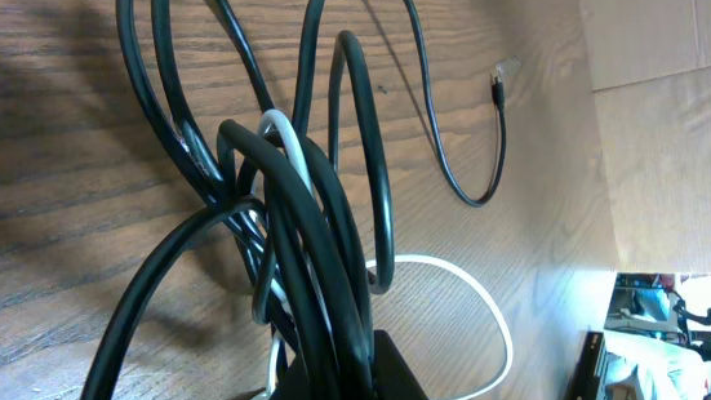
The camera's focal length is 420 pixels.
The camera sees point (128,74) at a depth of 14.4 centimetres.
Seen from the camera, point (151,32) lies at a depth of 15.2 centimetres.
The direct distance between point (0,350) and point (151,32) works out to 11.2 centimetres.
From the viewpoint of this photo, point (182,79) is 15.9 centimetres away.
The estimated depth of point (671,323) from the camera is 215.0 centimetres.
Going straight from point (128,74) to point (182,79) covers 2.0 centimetres.
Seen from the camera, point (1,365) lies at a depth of 11.1 centimetres.
